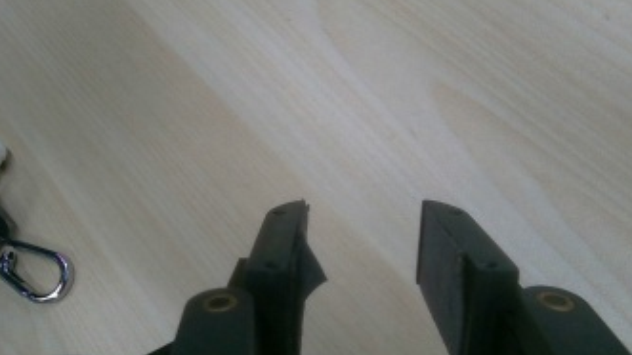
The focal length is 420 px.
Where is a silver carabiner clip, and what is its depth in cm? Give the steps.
Position in the image: (0, 260)
Edge pixels: (18, 293), (32, 245)
Size in pixels = √((32 - 18)² + (293 - 245)²) = 50 px
Actual size ≈ 2.0 cm
Distance = focal length × actual size / size in pixels = 420 × 2.0 / 50 = 16.8 cm
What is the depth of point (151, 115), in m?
0.184
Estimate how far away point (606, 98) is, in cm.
15.1
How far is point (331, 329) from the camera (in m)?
0.149
